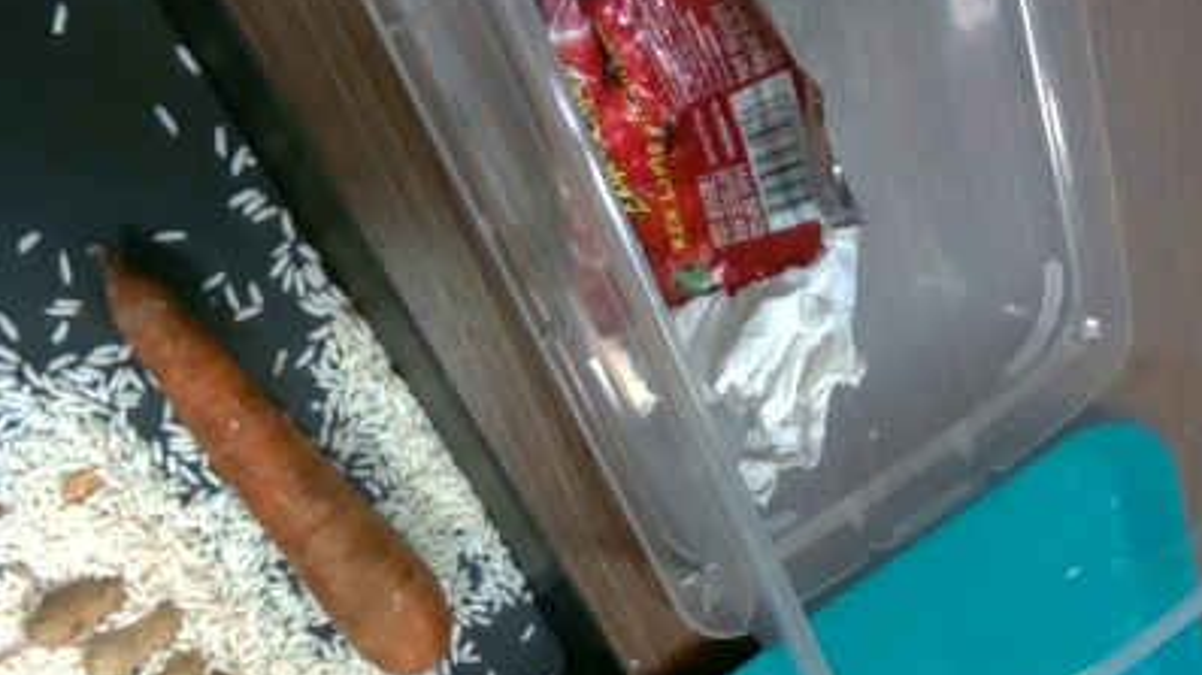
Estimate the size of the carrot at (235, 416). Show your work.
Actual span ≈ 12.6 cm
Endpoints: (101, 252), (438, 665)
Apparent span = sqrt((438 - 101)^2 + (665 - 252)^2) = 533 px
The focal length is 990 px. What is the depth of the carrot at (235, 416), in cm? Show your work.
Distance from the camera = focal length * actual span / apparent span = 990 * 12.6 / 533 = 23.4 cm
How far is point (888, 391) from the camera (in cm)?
32.1
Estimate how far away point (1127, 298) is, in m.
0.34
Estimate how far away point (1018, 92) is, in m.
0.30
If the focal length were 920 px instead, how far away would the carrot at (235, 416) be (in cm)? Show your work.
Distance from the camera = focal length * actual span / apparent span = 920 * 12.6 / 533 = 21.7 cm
